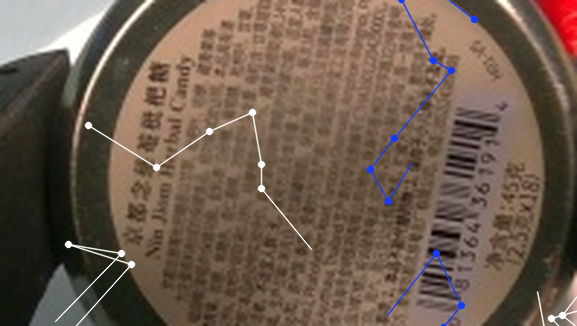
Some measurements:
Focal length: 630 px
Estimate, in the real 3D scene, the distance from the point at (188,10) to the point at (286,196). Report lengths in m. 0.024 m
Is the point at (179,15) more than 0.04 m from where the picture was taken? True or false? true
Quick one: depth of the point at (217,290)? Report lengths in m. 0.074 m
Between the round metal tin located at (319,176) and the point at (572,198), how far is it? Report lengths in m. 0.030 m
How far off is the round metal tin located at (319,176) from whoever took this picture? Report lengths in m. 0.072 m
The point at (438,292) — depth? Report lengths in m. 0.075 m
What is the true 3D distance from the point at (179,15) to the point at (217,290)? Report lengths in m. 0.032 m
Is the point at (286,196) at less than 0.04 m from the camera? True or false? false
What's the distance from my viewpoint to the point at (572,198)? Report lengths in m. 0.076 m
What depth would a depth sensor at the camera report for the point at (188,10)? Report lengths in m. 0.069 m
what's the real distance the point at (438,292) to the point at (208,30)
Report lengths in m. 0.040 m
